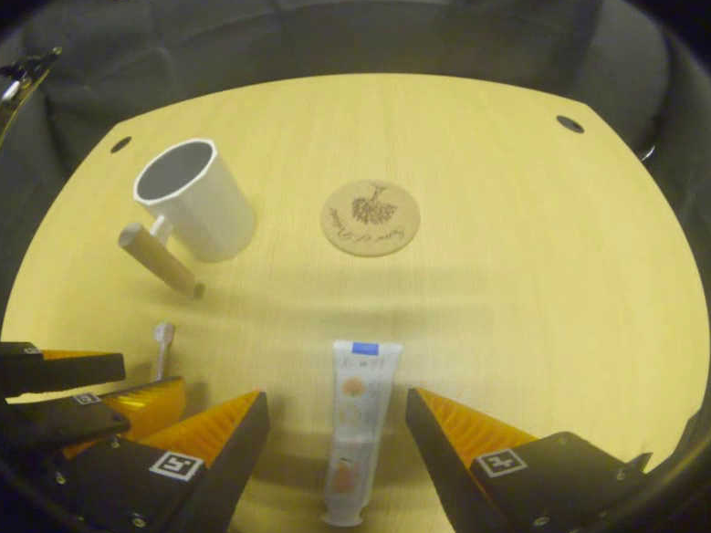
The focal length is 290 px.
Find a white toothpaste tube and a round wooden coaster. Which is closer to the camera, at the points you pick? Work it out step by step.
White toothpaste tube: at (361, 362), depth ≈ 17.7 cm
Round wooden coaster: at (370, 216), depth ≈ 25.2 cm
Comparison: 17.7 < 25.2
Closer: white toothpaste tube
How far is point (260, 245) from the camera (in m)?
0.253
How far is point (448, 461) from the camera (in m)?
0.082
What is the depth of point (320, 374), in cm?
19.4
